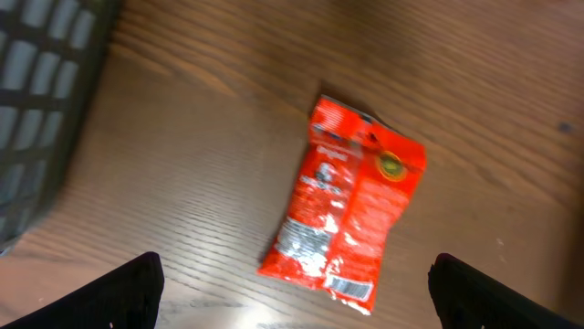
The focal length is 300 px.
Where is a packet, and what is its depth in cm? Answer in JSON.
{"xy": [363, 164], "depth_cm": 24.9}
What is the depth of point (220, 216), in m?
0.272
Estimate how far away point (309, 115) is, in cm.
27.3
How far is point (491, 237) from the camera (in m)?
0.297
